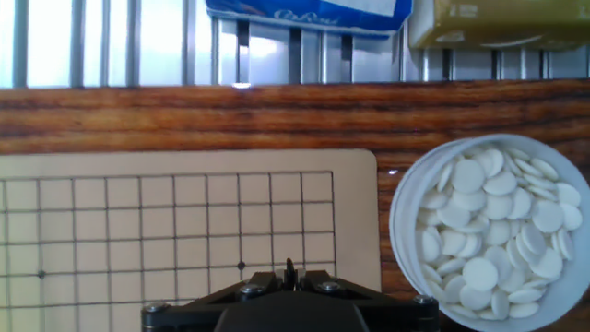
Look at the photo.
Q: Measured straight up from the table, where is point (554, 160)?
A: Roughly 4.3 cm.
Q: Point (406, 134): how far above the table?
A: Roughly 0.0 cm.
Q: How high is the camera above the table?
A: Roughly 31.1 cm.
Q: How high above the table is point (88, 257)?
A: Roughly 0.0 cm.
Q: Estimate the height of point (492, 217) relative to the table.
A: Roughly 4.4 cm.
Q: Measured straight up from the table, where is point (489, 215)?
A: Roughly 4.4 cm.
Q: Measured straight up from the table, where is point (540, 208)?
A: Roughly 4.0 cm.
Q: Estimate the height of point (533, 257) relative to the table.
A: Roughly 4.3 cm.
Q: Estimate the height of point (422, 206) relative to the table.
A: Roughly 4.4 cm.
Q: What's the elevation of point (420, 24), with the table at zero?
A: Roughly 2.9 cm.
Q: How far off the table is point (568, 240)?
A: Roughly 3.7 cm.
